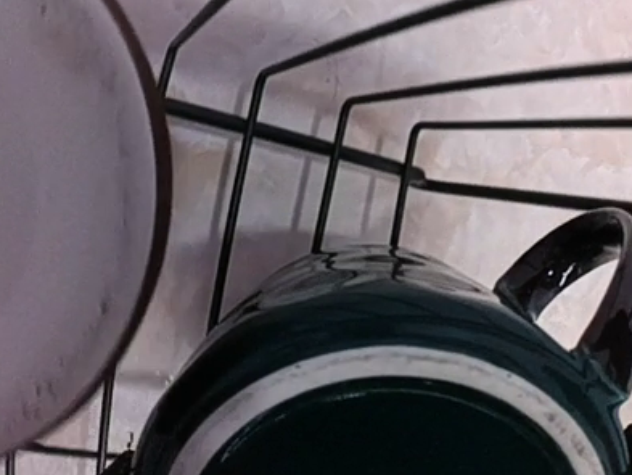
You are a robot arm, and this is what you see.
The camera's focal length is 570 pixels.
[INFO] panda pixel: not visible
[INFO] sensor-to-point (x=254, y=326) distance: 3.1 inches
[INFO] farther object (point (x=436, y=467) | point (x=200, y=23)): point (x=200, y=23)
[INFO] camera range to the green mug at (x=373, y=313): 3.0 inches
